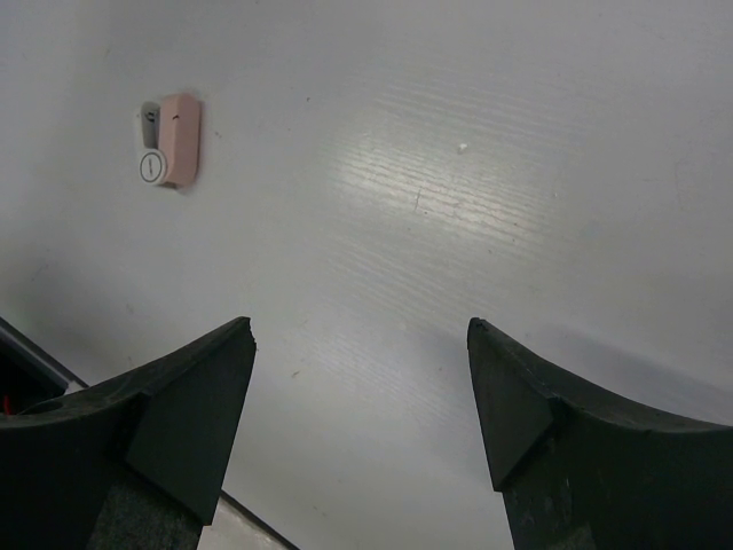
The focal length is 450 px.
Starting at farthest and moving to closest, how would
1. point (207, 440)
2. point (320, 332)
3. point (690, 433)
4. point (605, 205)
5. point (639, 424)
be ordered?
point (320, 332) → point (605, 205) → point (207, 440) → point (639, 424) → point (690, 433)

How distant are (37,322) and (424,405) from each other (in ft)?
1.245

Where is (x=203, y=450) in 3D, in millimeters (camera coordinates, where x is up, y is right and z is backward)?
(-43, -42, -108)

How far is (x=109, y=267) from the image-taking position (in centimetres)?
37.1

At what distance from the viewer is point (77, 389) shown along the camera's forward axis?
0.387 metres

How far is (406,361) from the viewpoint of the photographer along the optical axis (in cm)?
26.3

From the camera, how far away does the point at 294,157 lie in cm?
29.3

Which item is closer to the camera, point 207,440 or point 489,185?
point 207,440

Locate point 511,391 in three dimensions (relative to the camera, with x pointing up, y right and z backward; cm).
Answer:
(-2.7, 3.0, -10.0)

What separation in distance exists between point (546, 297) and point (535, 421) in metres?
0.157

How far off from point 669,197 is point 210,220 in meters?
0.282

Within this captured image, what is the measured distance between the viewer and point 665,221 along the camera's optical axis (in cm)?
20.8

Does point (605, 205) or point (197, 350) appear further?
point (605, 205)

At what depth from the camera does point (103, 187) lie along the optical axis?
37.2 cm

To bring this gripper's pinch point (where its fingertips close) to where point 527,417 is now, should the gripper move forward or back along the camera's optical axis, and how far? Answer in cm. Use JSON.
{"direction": "back", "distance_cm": 5.9}

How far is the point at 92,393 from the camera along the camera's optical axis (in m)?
0.085

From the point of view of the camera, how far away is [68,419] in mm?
66

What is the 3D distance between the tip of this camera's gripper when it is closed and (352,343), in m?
0.131

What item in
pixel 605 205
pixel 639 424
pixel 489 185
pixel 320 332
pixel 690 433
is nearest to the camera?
pixel 690 433

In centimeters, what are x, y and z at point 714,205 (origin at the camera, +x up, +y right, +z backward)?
(3.0, 15.2, -20.0)

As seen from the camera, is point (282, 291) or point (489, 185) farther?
point (282, 291)

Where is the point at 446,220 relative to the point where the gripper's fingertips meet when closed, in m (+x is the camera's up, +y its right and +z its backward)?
(0.048, 0.045, -0.103)

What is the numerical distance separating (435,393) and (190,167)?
230 mm

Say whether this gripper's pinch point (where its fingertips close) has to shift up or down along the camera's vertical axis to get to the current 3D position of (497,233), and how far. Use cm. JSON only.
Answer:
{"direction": "up", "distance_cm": 4.0}

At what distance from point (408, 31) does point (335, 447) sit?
0.840 ft

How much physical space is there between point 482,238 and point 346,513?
0.191 meters

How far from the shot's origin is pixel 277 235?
0.299 meters
